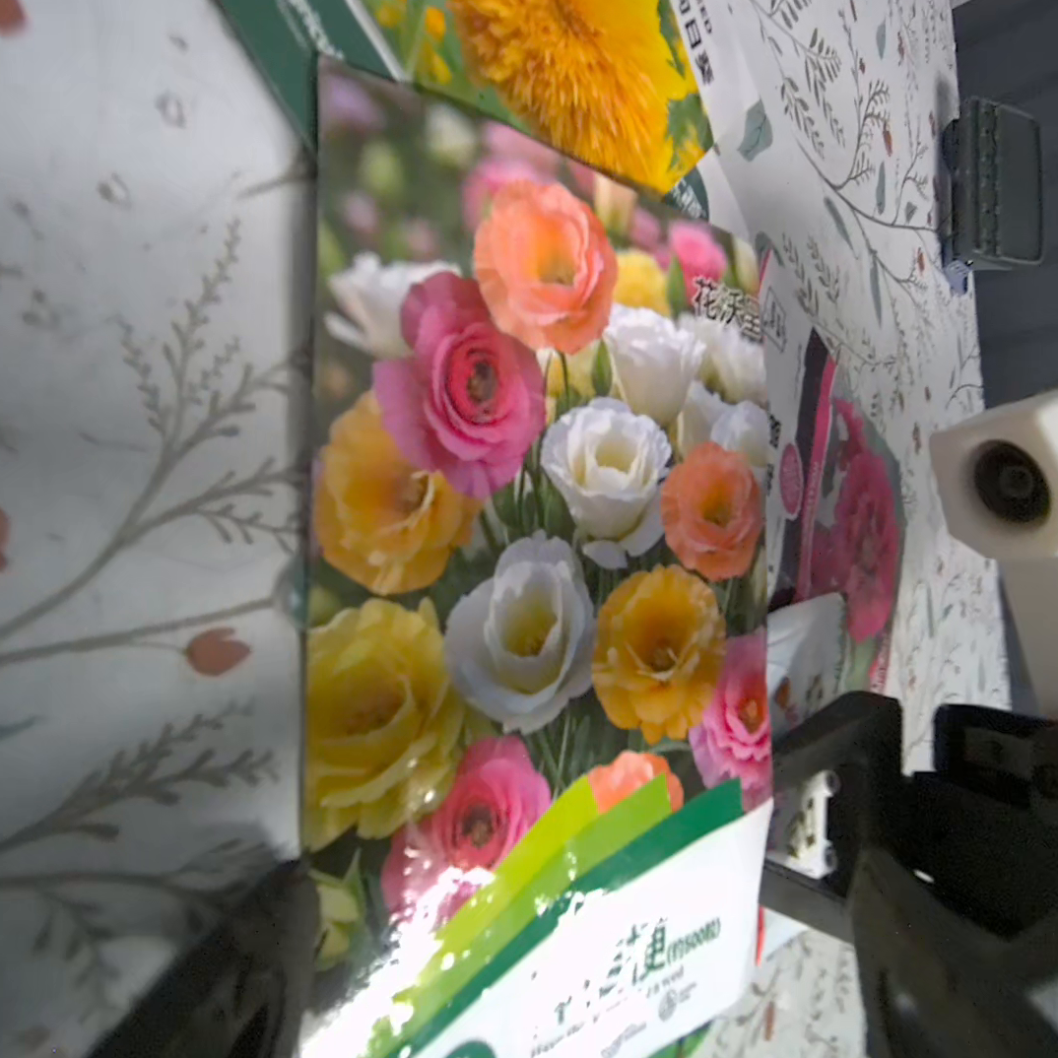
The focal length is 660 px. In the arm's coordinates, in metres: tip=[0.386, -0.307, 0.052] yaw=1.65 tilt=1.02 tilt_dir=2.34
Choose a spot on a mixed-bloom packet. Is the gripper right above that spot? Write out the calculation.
Mixed-bloom packet: pixel (527, 500)
Where the gripper would land: (448, 848)
Gap right in the image ≈ 0.012 m
Gap up in the image ≈ 0.055 m
Image right, in the arm's axes = (cos(yaw), sin(yaw)) = (cos(1.65), sin(1.65)) = (-0.079, 0.997)
Image up, in the arm's axes = (-sin(yaw), cos(yaw)) = (-0.997, -0.079)
Move = gap right × image right + gap up × image up = 0.012 × (-0.079, 0.997) + 0.055 × (-0.997, -0.079) = (-0.056, 0.008) m
Target = tip + move = (0.386, -0.307) + (-0.056, 0.008) = (0.330, -0.299) m
Distance to move = √((-0.056)² + 0.008²) = 0.057 m
Lined up (within 0.02 m)? 0.057 ≥ 0.02, so no
